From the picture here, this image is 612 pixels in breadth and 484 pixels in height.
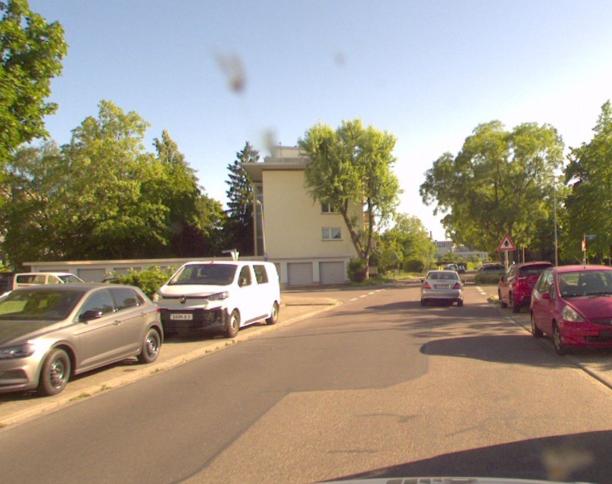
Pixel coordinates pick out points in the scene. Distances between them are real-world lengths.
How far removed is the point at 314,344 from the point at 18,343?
18.9ft

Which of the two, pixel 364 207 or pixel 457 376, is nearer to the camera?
pixel 457 376

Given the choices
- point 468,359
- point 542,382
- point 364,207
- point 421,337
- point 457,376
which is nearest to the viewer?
point 542,382

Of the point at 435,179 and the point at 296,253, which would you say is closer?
the point at 435,179

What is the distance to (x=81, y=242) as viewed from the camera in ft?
208

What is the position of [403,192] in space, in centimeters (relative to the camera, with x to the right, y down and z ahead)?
(1020, -484, 5589)

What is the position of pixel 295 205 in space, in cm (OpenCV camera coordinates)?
(-40, -367, 6021)

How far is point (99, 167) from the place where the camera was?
6123 centimetres

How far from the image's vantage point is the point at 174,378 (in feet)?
30.4

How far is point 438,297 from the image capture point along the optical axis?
67.6 ft

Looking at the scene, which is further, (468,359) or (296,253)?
(296,253)

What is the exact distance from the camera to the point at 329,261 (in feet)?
177

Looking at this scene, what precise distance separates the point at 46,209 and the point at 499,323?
5366 centimetres

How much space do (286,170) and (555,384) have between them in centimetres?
5459

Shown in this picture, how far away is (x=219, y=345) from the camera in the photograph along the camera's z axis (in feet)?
43.2

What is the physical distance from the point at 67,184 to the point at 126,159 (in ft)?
43.6

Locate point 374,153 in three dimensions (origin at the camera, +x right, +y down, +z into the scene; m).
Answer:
(6.86, -8.10, 53.09)

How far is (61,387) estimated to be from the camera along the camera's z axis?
8.34m

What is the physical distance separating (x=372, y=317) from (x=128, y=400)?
11.2 meters

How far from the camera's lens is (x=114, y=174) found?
67693 mm

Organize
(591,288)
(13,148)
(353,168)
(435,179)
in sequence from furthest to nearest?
(353,168) → (435,179) → (13,148) → (591,288)

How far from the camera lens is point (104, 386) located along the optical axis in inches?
353

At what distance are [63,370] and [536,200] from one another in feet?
170
